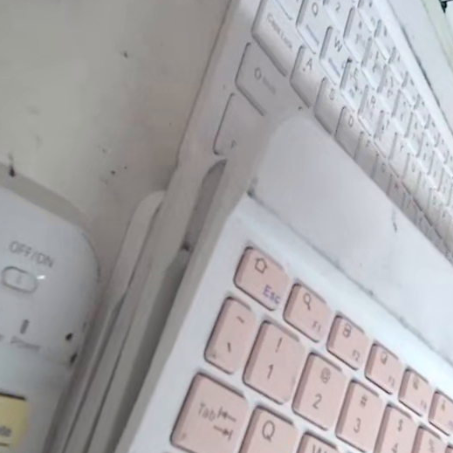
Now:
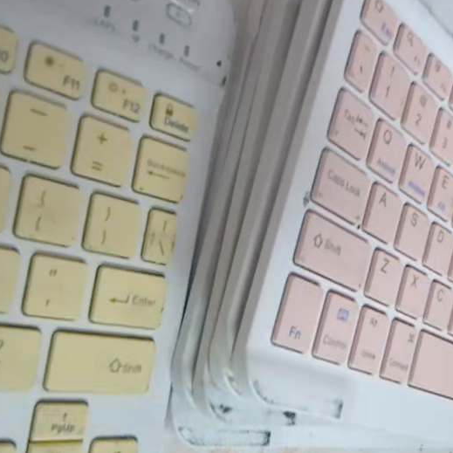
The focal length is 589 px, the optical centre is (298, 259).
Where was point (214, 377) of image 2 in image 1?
out of view
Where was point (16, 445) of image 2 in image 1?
out of view
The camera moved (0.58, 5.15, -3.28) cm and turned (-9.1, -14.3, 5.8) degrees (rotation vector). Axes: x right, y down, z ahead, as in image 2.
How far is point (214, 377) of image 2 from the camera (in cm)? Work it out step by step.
Match in image 1: out of view, so can't triangulate
Estimated depth ≈ 16.5 cm
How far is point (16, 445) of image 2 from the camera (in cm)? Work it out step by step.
Match in image 1: out of view, so can't triangulate
Estimated depth ≈ 14.4 cm
